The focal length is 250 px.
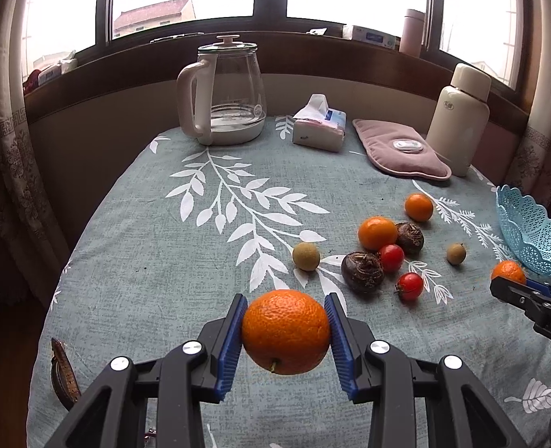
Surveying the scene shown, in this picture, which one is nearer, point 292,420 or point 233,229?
point 292,420

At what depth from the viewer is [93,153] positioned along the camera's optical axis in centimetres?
59.5

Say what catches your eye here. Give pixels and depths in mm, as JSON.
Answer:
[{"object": "counter", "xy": [167, 277], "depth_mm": 219}]

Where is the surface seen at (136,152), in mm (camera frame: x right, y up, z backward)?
(-401, 210, -621)

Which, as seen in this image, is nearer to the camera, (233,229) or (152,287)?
(152,287)

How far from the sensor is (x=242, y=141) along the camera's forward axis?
0.46 meters

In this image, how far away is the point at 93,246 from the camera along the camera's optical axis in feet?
0.76

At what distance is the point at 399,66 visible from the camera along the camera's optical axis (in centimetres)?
52.4

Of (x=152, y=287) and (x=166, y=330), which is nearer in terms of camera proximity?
(x=166, y=330)

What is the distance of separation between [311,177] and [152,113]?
0.50 m

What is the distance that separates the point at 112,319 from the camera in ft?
0.57

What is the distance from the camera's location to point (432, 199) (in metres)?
0.34

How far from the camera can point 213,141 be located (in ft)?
1.44

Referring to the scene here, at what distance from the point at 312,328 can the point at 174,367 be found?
5.3 centimetres

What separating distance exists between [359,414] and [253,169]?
335mm

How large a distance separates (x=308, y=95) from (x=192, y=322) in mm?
595

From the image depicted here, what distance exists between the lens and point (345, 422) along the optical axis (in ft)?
0.42

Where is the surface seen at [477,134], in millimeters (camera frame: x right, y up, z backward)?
(429, 199, -379)
